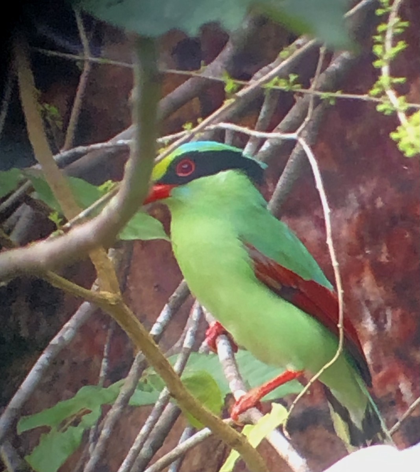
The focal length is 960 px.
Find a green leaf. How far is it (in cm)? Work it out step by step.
Pixel: (85, 403)
Edge pixels: (18, 422), (154, 388)
Apparent size = √((154 - 18)² + (422 - 388)²) = 140 px
Actual size ≈ 8.3 cm
Depth = focal length · actual size / apparent size = 960 · 8.3 / 140 = 56.9 cm
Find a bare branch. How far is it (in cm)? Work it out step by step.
Pixel: (334, 264)
Edge pixels: (284, 424), (303, 139)
Apparent size = √((303 - 284)² + (424 - 139)²) = 286 px
Actual size ≈ 14.2 cm
Depth = focal length · actual size / apparent size = 960 · 14.2 / 286 = 47.7 cm
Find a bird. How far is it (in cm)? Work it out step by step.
Pixel: (262, 280)
Edge pixels: (174, 150), (373, 443)
Apparent size = √((373 - 174)² + (443 - 150)²) = 354 px
Actual size ≈ 19.0 cm
Depth = focal length · actual size / apparent size = 960 · 19.0 / 354 = 51.5 cm
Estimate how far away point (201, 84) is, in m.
0.620
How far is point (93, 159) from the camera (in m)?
0.600
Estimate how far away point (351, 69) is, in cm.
62.6
